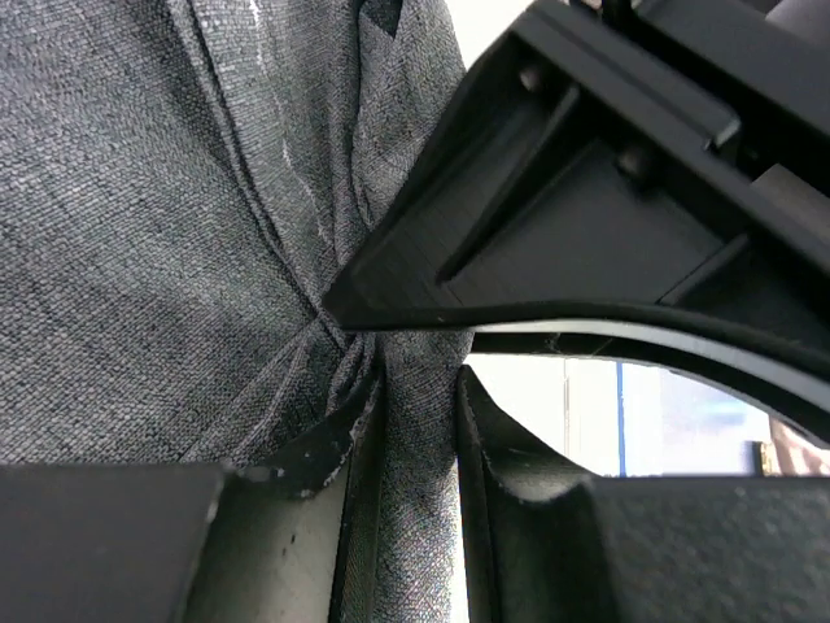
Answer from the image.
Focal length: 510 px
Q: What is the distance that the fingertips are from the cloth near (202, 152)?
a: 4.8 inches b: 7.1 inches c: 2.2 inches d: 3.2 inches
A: d
